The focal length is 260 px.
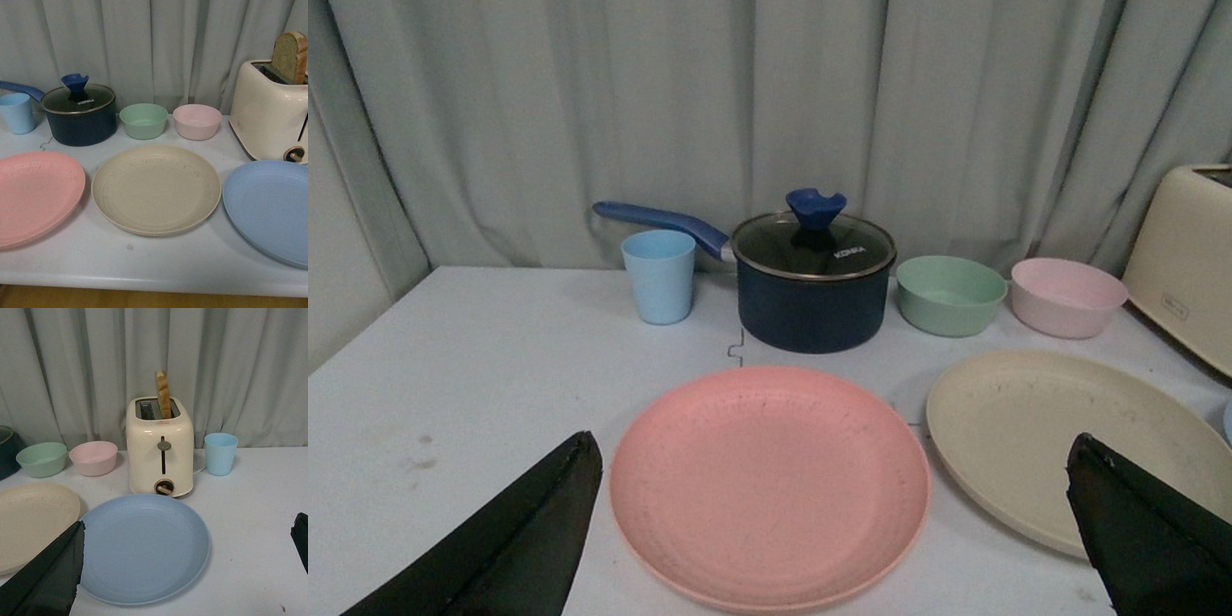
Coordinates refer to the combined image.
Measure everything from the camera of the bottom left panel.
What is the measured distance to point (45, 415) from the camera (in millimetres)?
660

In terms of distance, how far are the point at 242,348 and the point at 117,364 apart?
281mm

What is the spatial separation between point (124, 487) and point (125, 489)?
0.036ft

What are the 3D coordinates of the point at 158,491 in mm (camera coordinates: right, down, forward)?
(8, 57, 500)

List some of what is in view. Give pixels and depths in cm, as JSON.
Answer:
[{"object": "light blue plate", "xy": [141, 546], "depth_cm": 41.8}]

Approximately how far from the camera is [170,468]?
0.488 m

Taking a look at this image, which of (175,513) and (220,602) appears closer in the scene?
(220,602)

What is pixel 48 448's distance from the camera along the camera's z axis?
68.2 cm

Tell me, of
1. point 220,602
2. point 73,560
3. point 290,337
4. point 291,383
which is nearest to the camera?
point 73,560

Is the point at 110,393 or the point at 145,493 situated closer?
the point at 145,493

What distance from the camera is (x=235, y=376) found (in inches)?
23.54

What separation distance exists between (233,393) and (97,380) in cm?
32.8

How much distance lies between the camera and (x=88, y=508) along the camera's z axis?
0.520 meters

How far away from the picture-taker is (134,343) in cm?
56.2

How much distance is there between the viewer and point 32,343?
56.8 centimetres

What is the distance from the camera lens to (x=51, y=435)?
0.694 metres

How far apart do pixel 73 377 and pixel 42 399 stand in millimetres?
109

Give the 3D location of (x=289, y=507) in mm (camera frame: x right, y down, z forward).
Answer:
(270, 90, 501)
